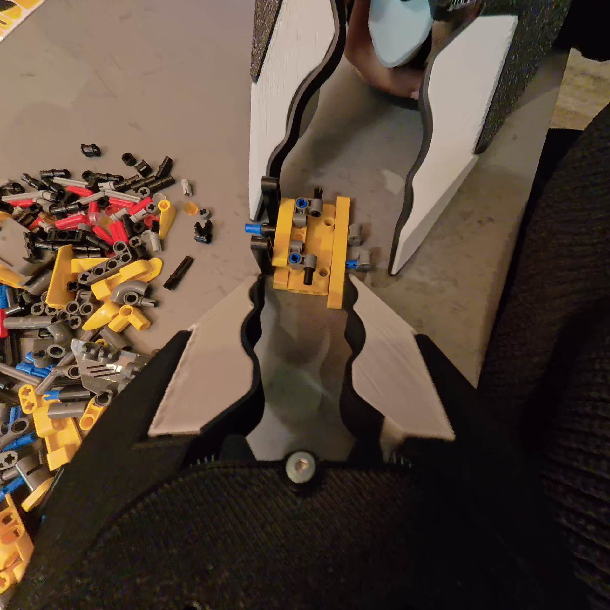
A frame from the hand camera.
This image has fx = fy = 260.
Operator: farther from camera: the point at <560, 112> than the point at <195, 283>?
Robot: Yes
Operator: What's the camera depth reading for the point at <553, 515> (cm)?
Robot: 9.6 centimeters
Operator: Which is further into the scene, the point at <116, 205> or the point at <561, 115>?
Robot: The point at <561, 115>
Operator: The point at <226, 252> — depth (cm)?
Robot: 15.8 centimeters
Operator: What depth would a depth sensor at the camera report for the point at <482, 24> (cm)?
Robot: 9.0 centimeters
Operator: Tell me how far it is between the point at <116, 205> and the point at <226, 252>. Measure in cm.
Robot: 7.7 centimeters
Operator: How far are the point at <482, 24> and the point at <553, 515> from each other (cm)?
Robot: 18.1 centimeters
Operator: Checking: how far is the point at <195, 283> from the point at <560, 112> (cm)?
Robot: 169.1 centimeters
